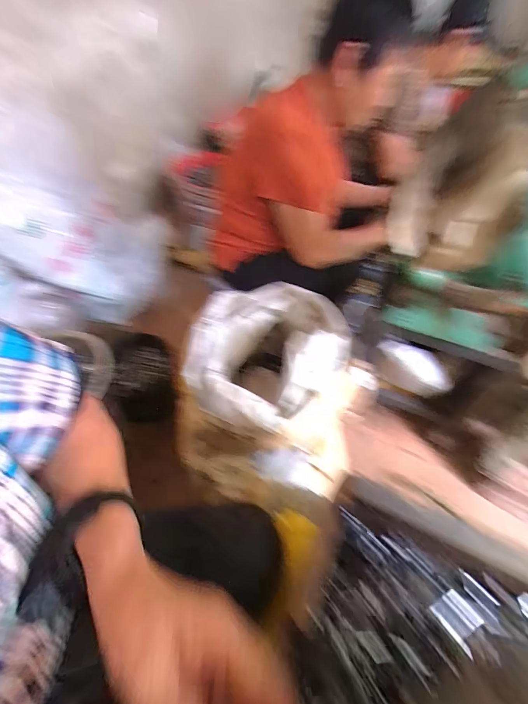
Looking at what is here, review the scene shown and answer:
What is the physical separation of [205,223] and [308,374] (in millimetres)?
1149

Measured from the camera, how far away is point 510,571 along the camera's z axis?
0.269m

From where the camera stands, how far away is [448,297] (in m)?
0.582

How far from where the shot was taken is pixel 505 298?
0.542m

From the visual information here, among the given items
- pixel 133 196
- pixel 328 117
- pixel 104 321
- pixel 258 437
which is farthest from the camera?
pixel 133 196

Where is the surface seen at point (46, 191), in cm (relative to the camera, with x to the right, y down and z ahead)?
(-63.6, -46.9, 88.5)

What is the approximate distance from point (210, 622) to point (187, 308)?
1250 millimetres

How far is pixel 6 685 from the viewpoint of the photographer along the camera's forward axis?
234mm

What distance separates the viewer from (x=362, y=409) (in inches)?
38.44

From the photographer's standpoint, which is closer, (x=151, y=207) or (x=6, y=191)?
(x=6, y=191)

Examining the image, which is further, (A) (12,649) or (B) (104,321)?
(B) (104,321)

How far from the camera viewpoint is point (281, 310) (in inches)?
31.01

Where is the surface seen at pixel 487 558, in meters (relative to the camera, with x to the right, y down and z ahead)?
(0.203, 0.188, 0.275)

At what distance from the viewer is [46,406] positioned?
27.1cm

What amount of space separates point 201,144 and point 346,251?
4.250ft

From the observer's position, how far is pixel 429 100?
1360mm

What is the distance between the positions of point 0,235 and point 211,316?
61.9cm

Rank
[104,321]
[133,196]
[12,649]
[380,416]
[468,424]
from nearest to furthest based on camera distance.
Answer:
[12,649]
[468,424]
[380,416]
[104,321]
[133,196]

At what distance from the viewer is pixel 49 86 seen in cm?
93.7

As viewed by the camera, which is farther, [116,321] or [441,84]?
[441,84]

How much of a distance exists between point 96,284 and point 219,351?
1.923 ft

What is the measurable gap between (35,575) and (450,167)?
2.255ft

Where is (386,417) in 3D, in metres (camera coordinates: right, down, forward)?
(0.417, 0.225, 1.030)
